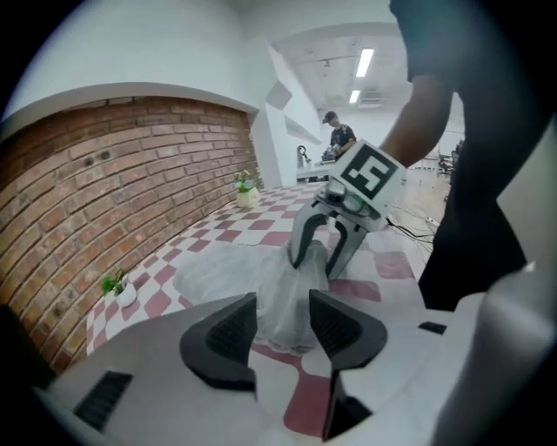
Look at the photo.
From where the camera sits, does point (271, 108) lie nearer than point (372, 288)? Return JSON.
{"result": false}
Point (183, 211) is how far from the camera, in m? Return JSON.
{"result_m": 0.566}
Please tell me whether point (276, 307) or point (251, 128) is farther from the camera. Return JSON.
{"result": "point (251, 128)"}
